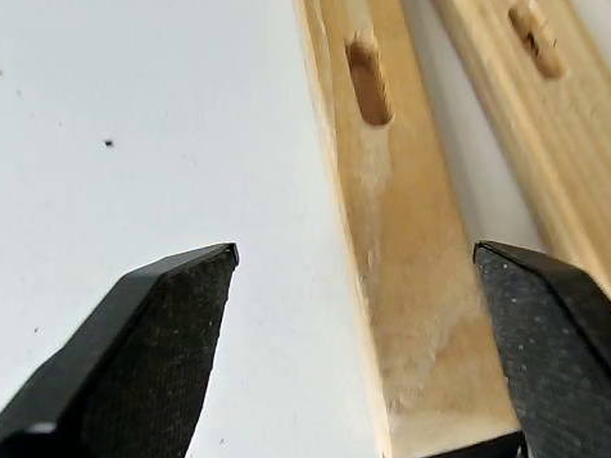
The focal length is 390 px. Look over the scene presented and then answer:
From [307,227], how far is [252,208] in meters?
0.021

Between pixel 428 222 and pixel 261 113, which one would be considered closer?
pixel 428 222

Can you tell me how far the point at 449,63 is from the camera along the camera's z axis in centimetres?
15.6

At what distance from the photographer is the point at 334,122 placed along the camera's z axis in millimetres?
125

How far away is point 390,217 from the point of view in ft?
0.368

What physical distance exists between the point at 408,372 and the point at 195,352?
0.054 meters

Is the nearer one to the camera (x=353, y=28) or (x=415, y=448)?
(x=415, y=448)

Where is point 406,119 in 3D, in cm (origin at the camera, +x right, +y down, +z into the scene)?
(3.3, -3.6, 12.4)

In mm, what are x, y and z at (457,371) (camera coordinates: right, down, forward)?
(39, 37, 97)

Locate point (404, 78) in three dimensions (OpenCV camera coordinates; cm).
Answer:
(3.4, -5.2, 13.0)

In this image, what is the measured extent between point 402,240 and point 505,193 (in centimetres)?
5.6

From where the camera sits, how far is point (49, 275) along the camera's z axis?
0.449 ft

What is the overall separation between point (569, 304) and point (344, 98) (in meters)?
0.093

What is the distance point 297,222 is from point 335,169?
1.04 inches

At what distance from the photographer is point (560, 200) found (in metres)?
0.119

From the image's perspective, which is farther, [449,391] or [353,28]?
[353,28]

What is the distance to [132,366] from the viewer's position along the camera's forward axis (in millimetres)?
62

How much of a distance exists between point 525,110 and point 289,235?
94 millimetres

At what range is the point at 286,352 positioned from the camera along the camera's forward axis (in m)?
0.124

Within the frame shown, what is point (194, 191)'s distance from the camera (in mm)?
145

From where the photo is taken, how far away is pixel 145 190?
0.146m
